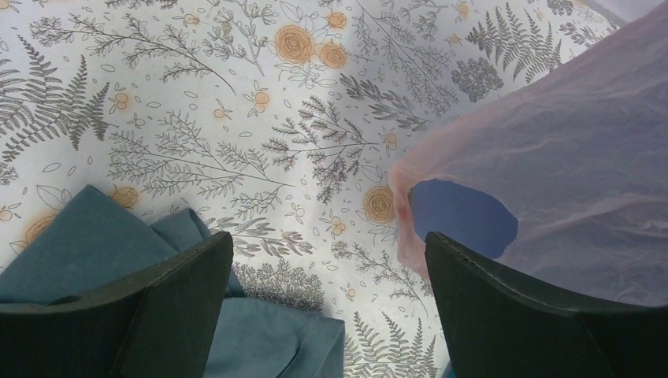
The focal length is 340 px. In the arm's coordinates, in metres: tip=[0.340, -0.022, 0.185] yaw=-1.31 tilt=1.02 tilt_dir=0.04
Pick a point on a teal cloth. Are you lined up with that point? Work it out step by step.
Teal cloth: at (274, 340)
Going straight down, the gripper lands at: (271, 231)
Offset right in the picture ~ 0.001 m
Offset up in the picture ~ -0.091 m
Picture right, in the arm's axes = (cos(yaw), sin(yaw)) = (cos(-1.31), sin(-1.31)) = (0.258, -0.966)
Picture up, in the arm's axes = (-sin(yaw), cos(yaw)) = (0.966, 0.258)
Move = offset right * picture right + offset up * picture up = 0.001 * (0.258, -0.966) + (-0.091) * (0.966, 0.258) = (-0.088, -0.024) m
Target = tip + move = (0.340, -0.022) + (-0.088, -0.024) = (0.252, -0.046) m
Distance to move = sqrt((-0.088)**2 + (-0.024)**2) = 0.091 m
Lined up (within 0.02 m)? 0.091 >= 0.02, so no
